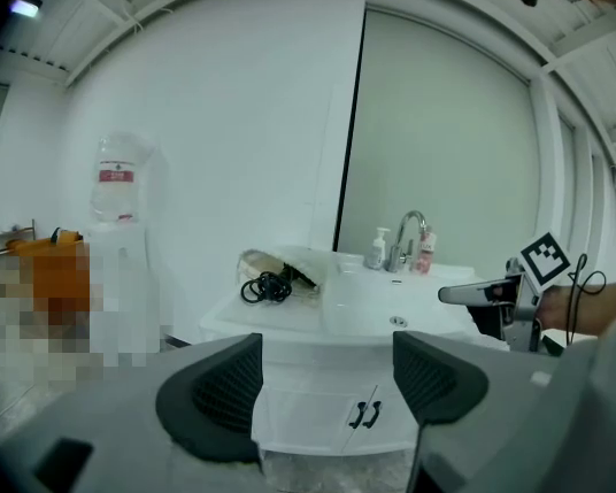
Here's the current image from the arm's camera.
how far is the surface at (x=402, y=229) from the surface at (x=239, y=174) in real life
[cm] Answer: Roughly 72.2 centimeters in a straight line.
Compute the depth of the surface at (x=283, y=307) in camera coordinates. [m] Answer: 0.369 meters or so.
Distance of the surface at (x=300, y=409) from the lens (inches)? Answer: The depth is 12.8 inches.
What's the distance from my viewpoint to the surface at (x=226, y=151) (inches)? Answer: 27.9 inches or so.
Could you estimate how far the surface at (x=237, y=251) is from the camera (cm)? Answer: 77.5 centimeters.
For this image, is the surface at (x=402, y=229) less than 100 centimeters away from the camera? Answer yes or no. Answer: yes
